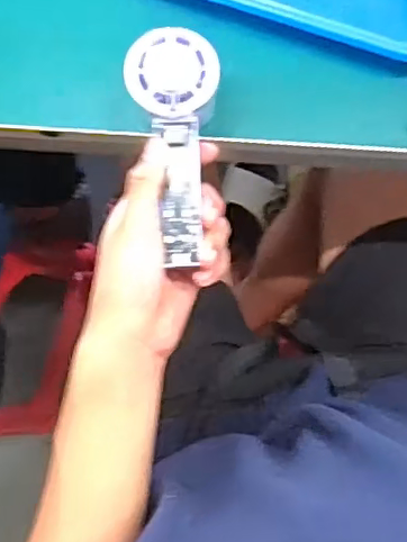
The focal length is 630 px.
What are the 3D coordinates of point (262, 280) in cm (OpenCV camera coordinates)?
(8.1, 1.3, 86.7)

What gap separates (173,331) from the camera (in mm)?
408

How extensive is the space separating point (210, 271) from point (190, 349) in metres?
0.212

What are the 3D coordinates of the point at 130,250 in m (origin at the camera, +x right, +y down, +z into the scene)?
(-0.044, -0.013, 0.382)

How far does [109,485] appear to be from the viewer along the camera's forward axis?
38.5 centimetres

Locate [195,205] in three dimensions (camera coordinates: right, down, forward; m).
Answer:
(-0.005, -0.042, 0.396)

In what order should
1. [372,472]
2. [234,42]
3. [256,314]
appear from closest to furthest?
[372,472], [234,42], [256,314]

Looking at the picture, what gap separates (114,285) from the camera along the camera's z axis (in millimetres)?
385

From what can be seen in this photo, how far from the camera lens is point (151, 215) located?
0.384 meters

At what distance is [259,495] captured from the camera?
349mm

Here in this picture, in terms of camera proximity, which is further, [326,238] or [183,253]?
[326,238]

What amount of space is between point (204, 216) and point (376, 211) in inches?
14.27

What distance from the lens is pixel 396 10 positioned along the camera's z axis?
43.3 cm

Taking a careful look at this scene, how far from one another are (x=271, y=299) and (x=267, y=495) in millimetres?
510

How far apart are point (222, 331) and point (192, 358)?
0.152 ft

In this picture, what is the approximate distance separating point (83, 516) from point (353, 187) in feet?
1.536

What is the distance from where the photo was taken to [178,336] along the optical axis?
411 mm

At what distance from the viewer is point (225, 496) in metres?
0.358

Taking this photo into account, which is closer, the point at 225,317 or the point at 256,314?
the point at 225,317

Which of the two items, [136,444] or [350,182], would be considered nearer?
[136,444]

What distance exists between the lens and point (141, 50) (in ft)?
1.280

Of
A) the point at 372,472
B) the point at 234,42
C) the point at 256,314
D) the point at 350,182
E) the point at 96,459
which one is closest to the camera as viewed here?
the point at 372,472

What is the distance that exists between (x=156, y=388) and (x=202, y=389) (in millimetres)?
192
